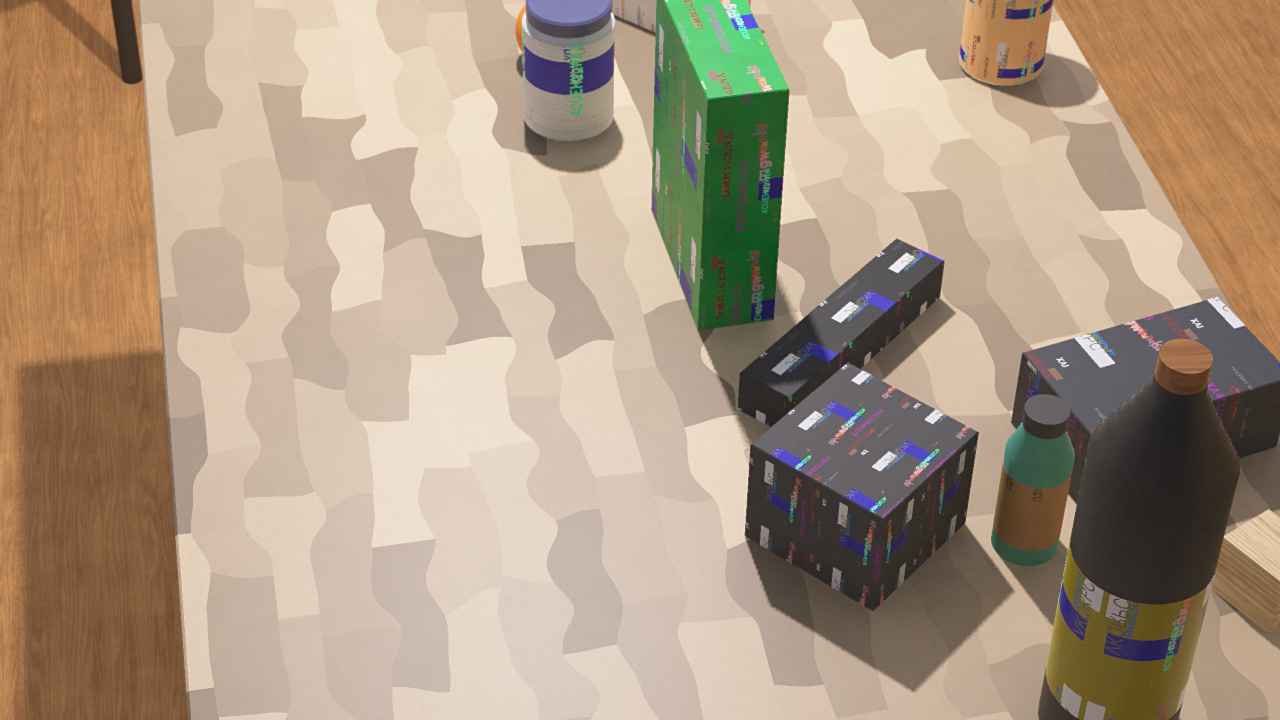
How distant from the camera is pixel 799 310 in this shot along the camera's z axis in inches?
73.40

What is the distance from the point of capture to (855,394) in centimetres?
165.9

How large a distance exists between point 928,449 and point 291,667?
17.58 inches

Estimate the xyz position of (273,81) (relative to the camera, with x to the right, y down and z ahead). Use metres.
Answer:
(-0.317, -0.241, 2.085)

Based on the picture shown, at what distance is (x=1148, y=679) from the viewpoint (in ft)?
4.816

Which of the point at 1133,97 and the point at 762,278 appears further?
the point at 1133,97

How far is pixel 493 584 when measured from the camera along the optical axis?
164.0cm

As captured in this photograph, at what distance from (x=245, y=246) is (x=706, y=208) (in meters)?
0.390

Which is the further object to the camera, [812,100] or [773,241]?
[812,100]

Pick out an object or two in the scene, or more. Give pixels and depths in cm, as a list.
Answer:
- bottle (1034, 484): 161.1 cm
- box (859, 485): 159.2 cm

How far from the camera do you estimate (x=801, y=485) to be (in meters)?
1.607

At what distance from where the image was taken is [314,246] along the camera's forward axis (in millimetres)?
1914

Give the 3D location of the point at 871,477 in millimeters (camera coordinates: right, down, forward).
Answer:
(153, 78, 1597)

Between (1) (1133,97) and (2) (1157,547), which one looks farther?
(1) (1133,97)

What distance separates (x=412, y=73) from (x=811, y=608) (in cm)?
70.2

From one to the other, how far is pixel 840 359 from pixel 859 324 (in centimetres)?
3.6

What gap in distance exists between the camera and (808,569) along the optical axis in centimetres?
164.9

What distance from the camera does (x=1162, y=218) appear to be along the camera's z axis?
77.17 inches
